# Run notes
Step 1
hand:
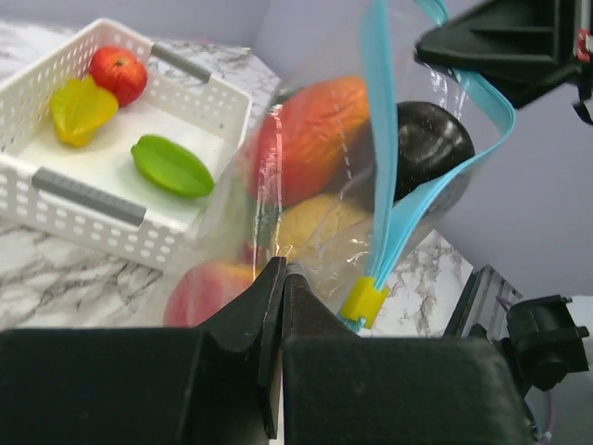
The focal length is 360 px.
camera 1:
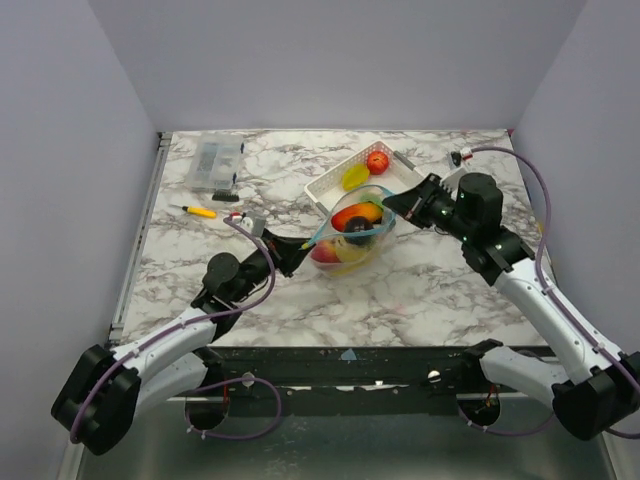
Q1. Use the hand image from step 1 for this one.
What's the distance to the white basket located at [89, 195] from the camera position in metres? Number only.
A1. 0.273

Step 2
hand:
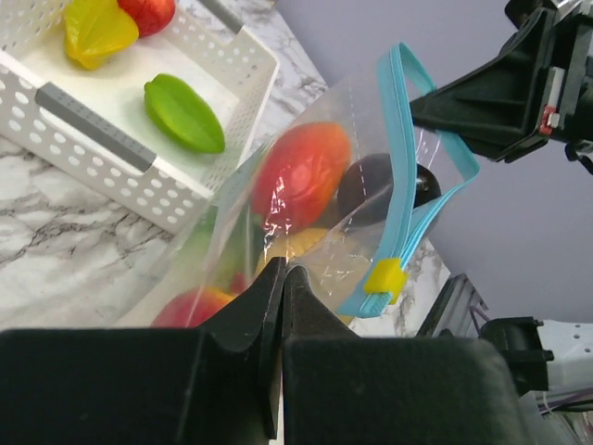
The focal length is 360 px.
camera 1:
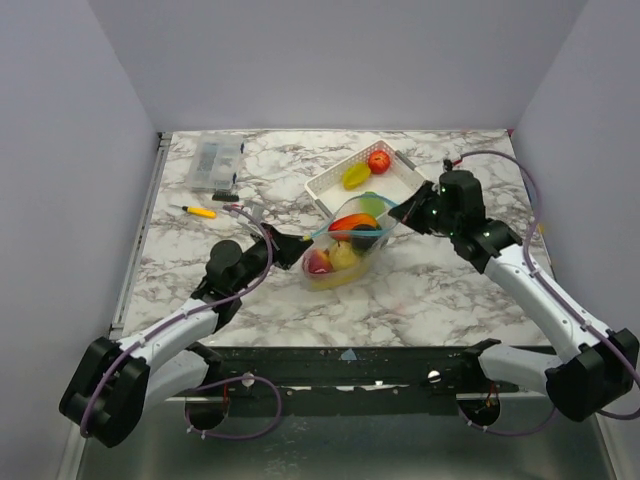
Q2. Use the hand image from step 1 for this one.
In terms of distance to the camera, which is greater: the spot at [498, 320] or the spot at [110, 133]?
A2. spot at [498, 320]

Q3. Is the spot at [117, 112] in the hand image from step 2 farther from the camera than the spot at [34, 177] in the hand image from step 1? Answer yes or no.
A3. Yes

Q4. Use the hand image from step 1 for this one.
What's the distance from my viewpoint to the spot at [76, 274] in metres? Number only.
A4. 0.313

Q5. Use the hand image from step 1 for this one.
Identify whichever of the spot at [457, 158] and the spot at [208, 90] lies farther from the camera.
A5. spot at [208, 90]

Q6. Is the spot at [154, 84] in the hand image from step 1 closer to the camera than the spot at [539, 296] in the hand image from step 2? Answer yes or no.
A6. Yes

